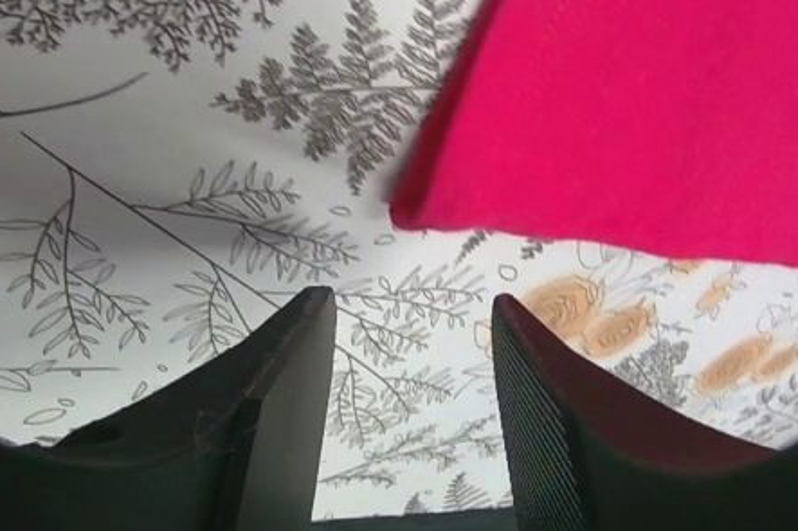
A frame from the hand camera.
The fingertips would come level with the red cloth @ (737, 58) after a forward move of 2.4 inches.
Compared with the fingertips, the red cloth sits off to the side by 3.2 inches right.
